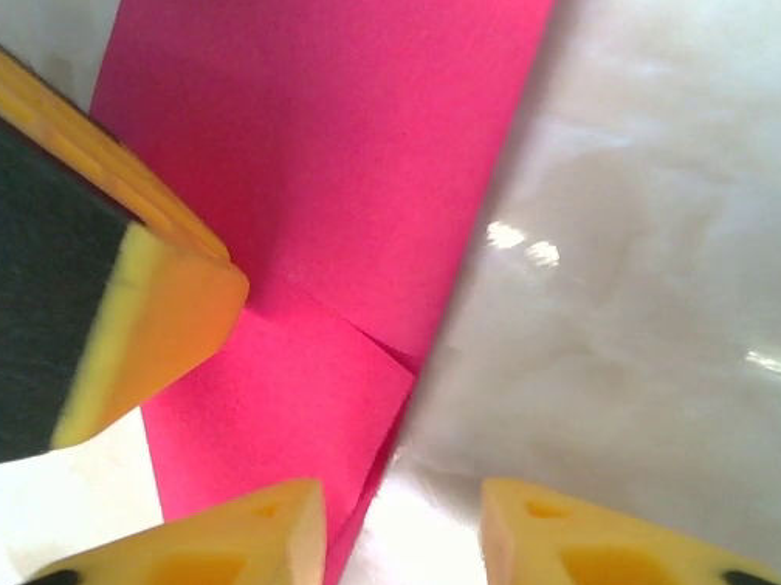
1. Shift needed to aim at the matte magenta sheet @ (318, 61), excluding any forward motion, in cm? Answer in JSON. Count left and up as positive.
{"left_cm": 2, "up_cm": 6}
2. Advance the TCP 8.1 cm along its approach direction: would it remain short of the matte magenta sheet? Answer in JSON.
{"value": false}
